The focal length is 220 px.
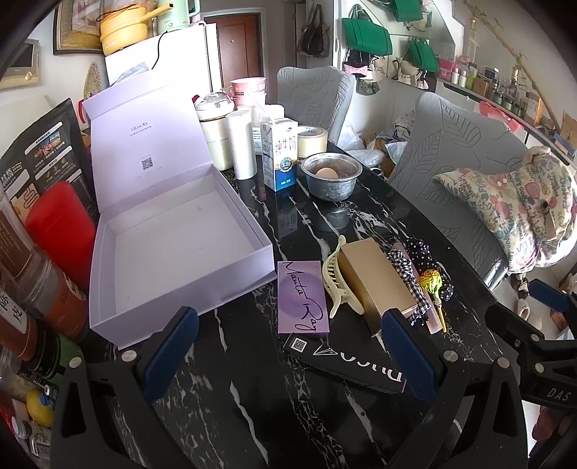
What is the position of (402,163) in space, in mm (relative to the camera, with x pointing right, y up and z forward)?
(310, 217, 512)

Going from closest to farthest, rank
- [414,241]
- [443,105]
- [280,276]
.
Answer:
[280,276]
[414,241]
[443,105]

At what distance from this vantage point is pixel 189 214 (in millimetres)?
339

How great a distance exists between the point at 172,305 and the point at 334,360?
16.3 cm

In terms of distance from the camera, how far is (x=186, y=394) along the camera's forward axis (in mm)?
166

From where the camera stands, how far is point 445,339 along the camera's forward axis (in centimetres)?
19.3

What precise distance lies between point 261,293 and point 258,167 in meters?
0.29

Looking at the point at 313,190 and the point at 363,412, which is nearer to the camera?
the point at 363,412

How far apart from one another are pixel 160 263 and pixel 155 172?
157 millimetres

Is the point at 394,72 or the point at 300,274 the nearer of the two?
the point at 300,274

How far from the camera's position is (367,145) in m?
1.95

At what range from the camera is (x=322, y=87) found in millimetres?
592

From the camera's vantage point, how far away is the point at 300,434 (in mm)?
144

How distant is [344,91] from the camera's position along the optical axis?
47.5 cm

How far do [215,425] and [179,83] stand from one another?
556 mm

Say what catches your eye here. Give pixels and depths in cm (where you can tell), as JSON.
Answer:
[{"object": "egg", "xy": [331, 175]}, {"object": "black marble table", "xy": [252, 390], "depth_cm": 17.4}, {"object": "red tin", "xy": [58, 235]}, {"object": "open lilac box", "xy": [173, 245], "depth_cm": 29.5}, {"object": "milk carton", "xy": [280, 159], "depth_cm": 34.0}, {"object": "long black box", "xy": [343, 357], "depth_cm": 17.3}]

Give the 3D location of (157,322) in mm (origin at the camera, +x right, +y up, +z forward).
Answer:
(-141, -84, 198)

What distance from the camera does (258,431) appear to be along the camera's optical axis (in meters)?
0.15
